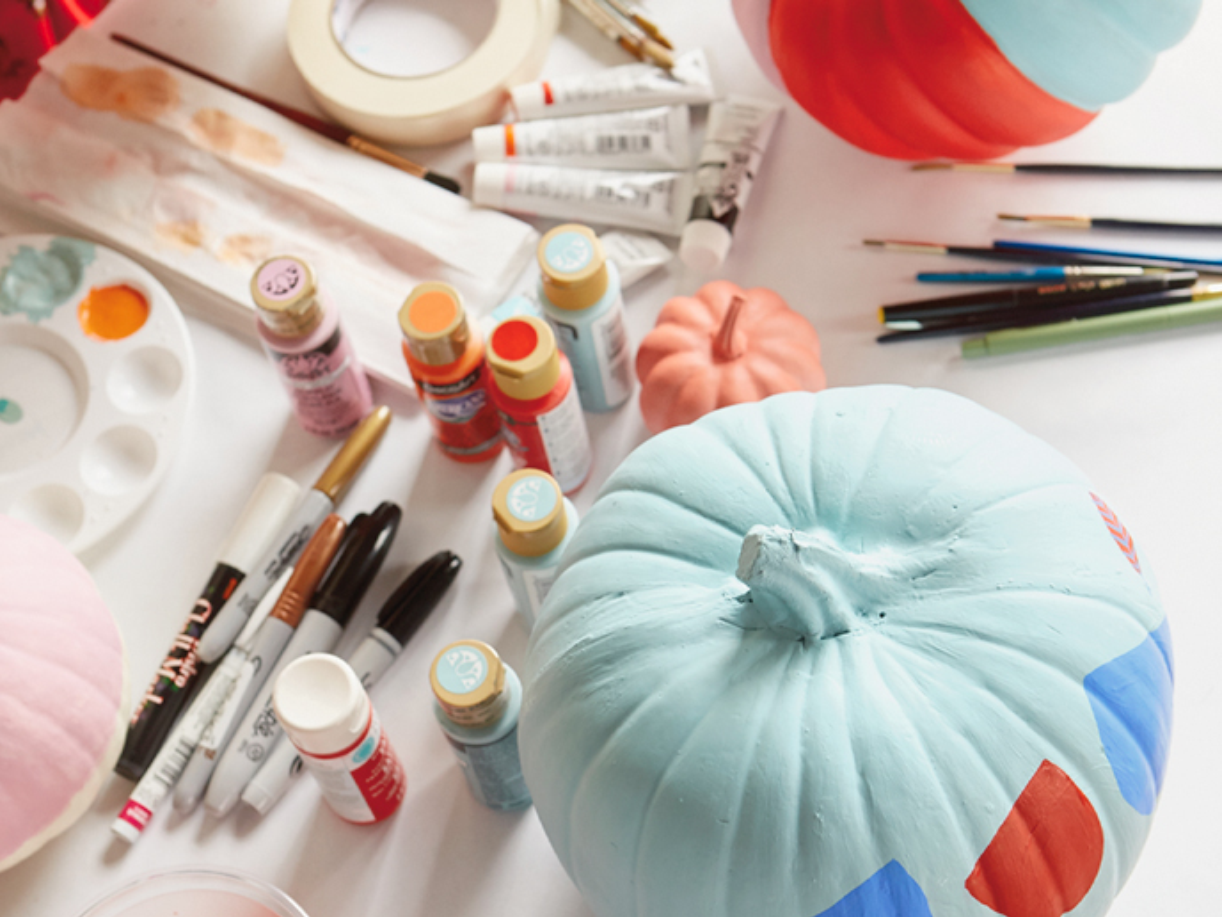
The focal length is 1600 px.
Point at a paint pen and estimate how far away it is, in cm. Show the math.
Position in the image: (304, 640)
Opposite edges: (212, 811), (389, 505)
Span in the image = sqrt((389 - 212)^2 + (811 - 505)^2) = 354 px
Actual span: about 13.9 cm
Depth = focal length * actual span / span in the image = 1600 * 13.9 / 354 = 62.8 cm
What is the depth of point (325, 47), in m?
0.73
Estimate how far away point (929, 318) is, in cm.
68.4
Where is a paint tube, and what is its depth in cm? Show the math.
Position in the image: (594, 141)
Opposite edges: (475, 143), (688, 139)
Span in the image = sqrt((688 - 475)^2 + (143 - 139)^2) = 213 px
Actual span: about 9.6 cm
Depth = focal length * actual span / span in the image = 1600 * 9.6 / 213 = 72.1 cm
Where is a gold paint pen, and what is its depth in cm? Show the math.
Position in the image: (295, 532)
Opposite edges: (203, 660), (388, 409)
Span in the image = sqrt((388 - 203)^2 + (660 - 409)^2) = 312 px
Actual span: about 12.6 cm
Depth = focal length * actual span / span in the image = 1600 * 12.6 / 312 = 64.6 cm
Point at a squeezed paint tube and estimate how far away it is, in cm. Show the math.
Position in the image: (588, 194)
Opposite edges: (475, 183), (688, 203)
Span in the image = sqrt((688 - 475)^2 + (203 - 183)^2) = 214 px
Actual span: about 9.5 cm
Depth = focal length * actual span / span in the image = 1600 * 9.5 / 214 = 71.0 cm
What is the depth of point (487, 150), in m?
0.72
